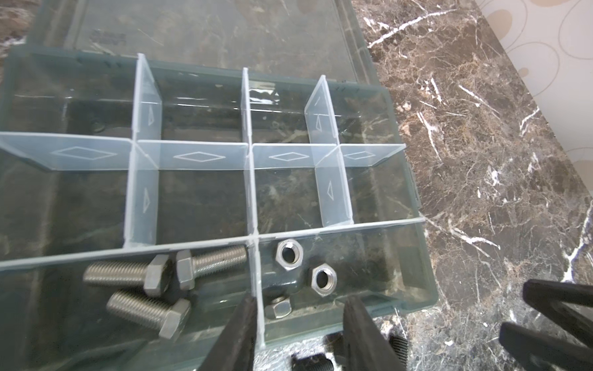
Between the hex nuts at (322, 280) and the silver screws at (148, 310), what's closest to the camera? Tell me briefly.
Closer: the silver screws
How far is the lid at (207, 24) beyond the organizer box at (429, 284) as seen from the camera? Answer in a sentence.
The lid at (207, 24) sits 58 mm further back.
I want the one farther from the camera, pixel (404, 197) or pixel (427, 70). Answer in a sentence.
It would be pixel (427, 70).
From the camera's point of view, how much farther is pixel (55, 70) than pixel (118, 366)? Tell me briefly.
35 mm farther.
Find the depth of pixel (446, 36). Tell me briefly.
Somewhere near 376 mm.
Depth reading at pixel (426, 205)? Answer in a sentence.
That's 270 mm.
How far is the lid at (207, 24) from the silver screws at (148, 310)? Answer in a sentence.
It comes to 265 mm.
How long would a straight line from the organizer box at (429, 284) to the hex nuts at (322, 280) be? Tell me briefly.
Around 91 mm, point to point.
